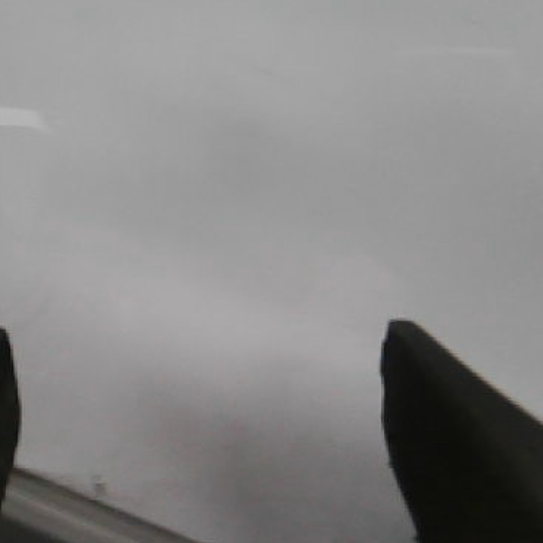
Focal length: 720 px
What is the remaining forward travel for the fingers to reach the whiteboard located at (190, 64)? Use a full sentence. Looking down the gripper's axis, the fingertips are behind the whiteboard located at (190, 64) by 12.8 cm.
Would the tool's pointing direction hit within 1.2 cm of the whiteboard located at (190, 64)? no
